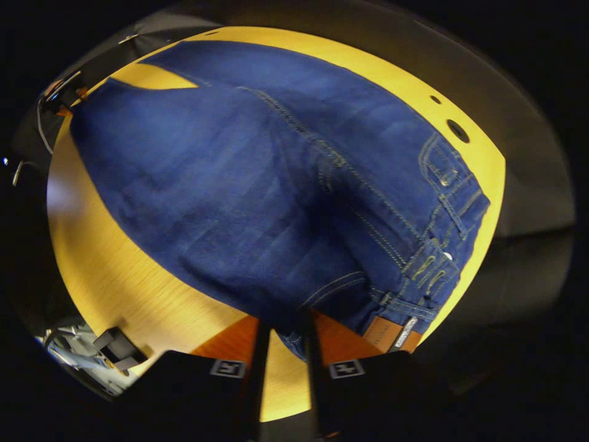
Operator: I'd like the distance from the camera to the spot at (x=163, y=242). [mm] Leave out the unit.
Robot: 136
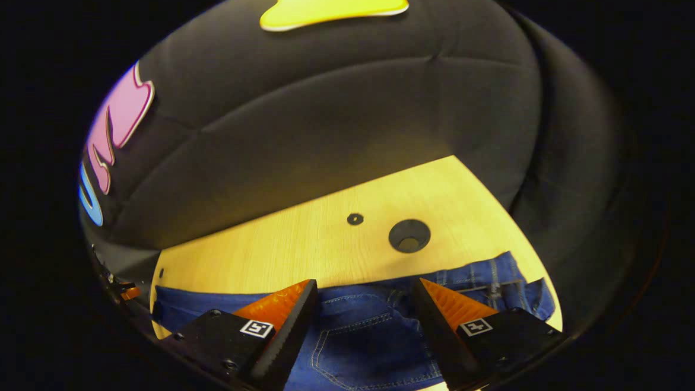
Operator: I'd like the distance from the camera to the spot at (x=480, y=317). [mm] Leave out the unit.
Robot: 63
